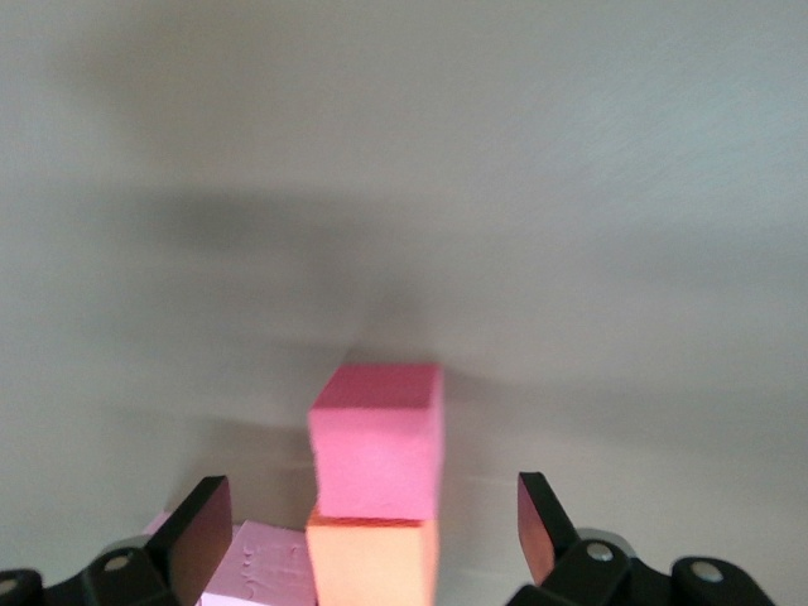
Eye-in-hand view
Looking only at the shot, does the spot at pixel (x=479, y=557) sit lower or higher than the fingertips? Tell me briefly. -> The spot at pixel (x=479, y=557) is lower in the shot.
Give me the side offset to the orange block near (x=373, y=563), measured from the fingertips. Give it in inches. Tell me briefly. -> 0.2 in left, roughly.
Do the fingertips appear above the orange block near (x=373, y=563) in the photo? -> Yes.
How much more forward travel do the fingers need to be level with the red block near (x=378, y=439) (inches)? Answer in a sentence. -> I'd say 2.4 in.
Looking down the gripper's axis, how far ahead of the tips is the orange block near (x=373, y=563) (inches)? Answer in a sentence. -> It's 2.8 in.
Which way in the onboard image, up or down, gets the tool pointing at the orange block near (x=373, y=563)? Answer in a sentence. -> The gripper should go down.
